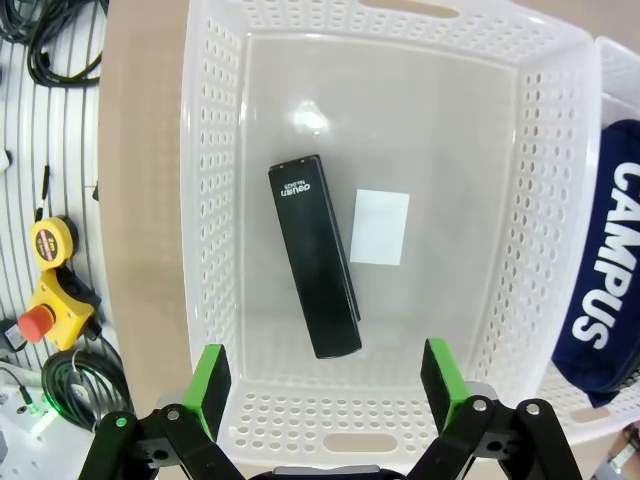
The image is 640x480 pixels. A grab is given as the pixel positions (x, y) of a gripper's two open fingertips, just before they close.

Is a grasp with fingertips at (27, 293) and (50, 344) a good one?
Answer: Yes

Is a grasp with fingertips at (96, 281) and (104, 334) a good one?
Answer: No

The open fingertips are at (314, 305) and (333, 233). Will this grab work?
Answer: No

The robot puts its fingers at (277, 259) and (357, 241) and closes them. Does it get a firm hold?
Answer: Yes

